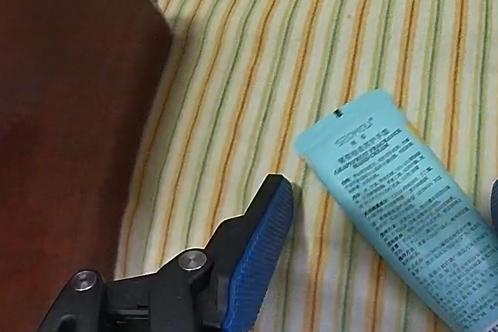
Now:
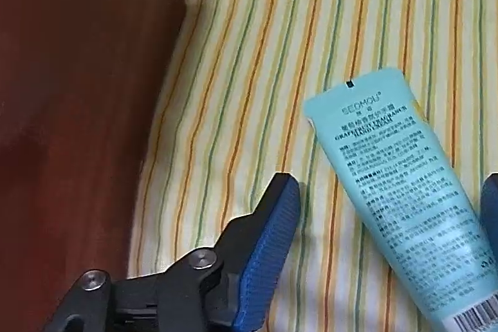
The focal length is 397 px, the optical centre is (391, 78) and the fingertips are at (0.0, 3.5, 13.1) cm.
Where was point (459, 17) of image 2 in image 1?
[460, 64]
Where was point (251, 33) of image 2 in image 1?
[239, 72]
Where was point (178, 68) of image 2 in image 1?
[163, 104]
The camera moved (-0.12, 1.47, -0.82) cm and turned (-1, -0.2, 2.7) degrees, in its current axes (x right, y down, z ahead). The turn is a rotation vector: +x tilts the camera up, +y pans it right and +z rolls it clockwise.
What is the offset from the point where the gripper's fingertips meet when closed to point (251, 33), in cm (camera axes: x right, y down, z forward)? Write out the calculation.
In image 1: (239, 72)
Lens distortion: small
Corrected for the turn = (239, 72) rotated by (1, 0.2, -2.7) degrees = (240, 72)
Shift in y = 72 - 33 = 39 px
Pixels from centre = 72 - 78 = -6 px
Depth = (focal length * move down - pixels from centre * move ahead) / shift = (397 * 1.47 - (-6) * (-0.82)) / 39 = (583.59 - 4.92) / 39 = 578.67 / 39 = 14.8 cm
Right of the camera: about -5.4 cm
Down from the camera: about -1.7 cm
From the fingertips = (right, down, depth) - fingertips = (-5.4, -1.7, 14.8) - (0.0, 3.5, 13.1) = (-5.4, -5.2, 1.7) cm
Would the fingertips close on that exact spot? no
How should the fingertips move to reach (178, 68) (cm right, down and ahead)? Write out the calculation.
In image 1: (163, 104)
Lens distortion: too large to triangulate
Depth: about 13.5 cm
Right of the camera: about -8.1 cm
Down from the camera: about -0.4 cm
From the fingertips = (right, down, depth) - fingertips = (-8.1, -0.4, 13.5) - (0.0, 3.5, 13.1) = (-8.1, -3.9, 0.4) cm
Would the fingertips close on that exact spot? no
